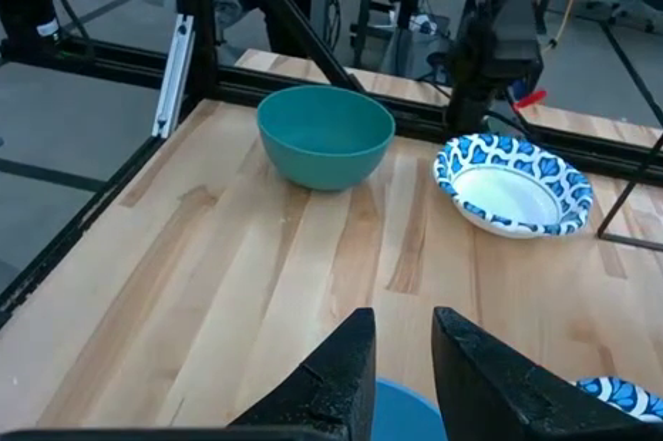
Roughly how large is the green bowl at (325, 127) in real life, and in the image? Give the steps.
True size ≈ 14.3 cm
Opposite edges: (262, 137), (391, 137)
Size in the image = 391 − 262 = 129 px
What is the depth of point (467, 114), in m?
0.61
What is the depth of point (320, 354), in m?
0.08
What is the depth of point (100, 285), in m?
0.39
